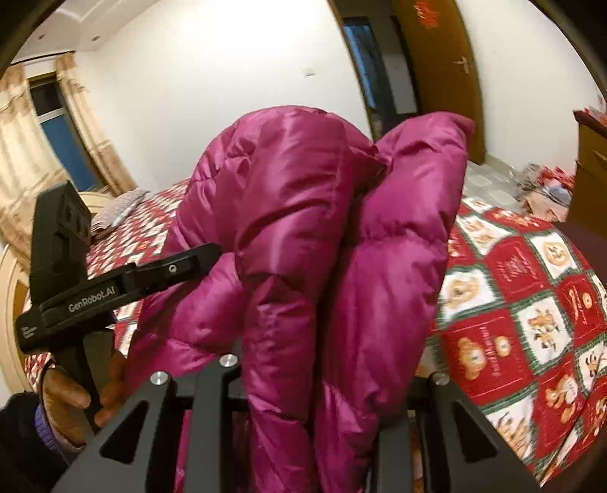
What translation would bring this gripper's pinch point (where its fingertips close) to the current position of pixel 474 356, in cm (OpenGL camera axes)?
(16.5, -5.6, -2.9)

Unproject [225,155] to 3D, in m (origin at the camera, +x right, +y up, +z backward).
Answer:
(-0.047, 0.067, -0.137)

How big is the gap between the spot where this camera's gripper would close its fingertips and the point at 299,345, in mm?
61

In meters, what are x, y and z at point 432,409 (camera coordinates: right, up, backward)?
(0.048, -0.053, -0.059)

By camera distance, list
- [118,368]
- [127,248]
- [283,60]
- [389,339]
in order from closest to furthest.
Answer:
[389,339] < [118,368] < [127,248] < [283,60]

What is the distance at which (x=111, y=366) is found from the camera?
5.06 inches

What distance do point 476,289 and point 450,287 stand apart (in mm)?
34

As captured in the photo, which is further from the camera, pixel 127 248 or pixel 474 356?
pixel 127 248

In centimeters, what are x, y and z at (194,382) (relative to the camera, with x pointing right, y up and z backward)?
(-3.9, -4.7, -7.3)

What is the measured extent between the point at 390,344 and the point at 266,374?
0.04 meters

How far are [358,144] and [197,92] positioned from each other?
7.913 ft

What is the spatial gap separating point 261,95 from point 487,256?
7.386 ft

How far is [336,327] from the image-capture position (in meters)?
0.07

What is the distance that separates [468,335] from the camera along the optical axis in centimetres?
17.5

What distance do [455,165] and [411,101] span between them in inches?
177.58

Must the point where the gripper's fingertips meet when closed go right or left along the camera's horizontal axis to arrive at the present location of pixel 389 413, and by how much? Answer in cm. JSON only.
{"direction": "right", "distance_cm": 2.9}

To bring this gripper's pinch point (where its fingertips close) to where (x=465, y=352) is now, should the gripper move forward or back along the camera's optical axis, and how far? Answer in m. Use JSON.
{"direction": "forward", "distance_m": 0.036}

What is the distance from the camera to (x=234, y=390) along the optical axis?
0.232ft

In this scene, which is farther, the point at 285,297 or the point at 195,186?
the point at 195,186

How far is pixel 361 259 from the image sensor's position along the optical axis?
0.252 ft

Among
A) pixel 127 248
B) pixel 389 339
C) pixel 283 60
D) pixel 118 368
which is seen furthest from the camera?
pixel 283 60

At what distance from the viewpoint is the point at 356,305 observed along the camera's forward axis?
0.236ft

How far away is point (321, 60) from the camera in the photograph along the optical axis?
158.9cm

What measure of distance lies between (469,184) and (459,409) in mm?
1924

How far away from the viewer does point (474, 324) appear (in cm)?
17.9

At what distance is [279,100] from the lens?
1.82 m

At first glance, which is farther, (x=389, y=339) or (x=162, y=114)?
(x=162, y=114)
